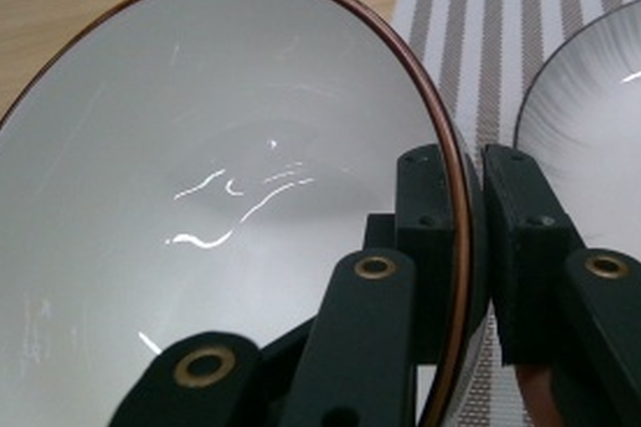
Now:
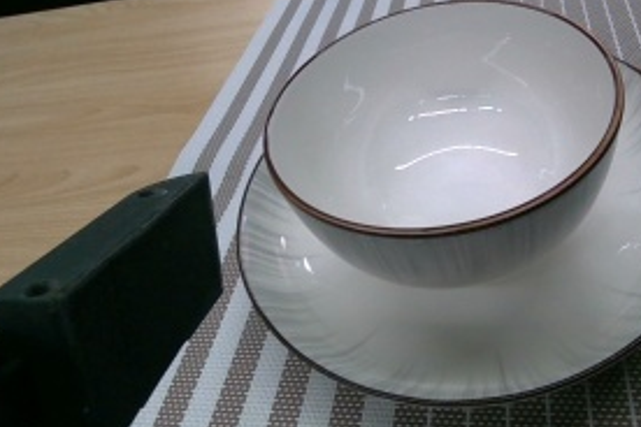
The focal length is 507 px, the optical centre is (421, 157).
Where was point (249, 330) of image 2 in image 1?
hidden
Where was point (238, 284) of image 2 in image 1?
hidden
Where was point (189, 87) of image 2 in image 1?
hidden
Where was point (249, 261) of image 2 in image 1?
hidden
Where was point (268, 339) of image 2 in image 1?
hidden
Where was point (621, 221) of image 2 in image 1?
out of view
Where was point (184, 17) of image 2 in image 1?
out of view
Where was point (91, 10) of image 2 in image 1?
out of view
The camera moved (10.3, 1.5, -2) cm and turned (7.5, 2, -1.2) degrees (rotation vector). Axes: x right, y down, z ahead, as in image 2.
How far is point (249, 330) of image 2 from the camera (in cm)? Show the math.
In image 1: hidden, so can't triangulate
Estimated depth ≈ 20.4 cm
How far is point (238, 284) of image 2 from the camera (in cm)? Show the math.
In image 1: hidden, so can't triangulate
Estimated depth ≈ 22.1 cm
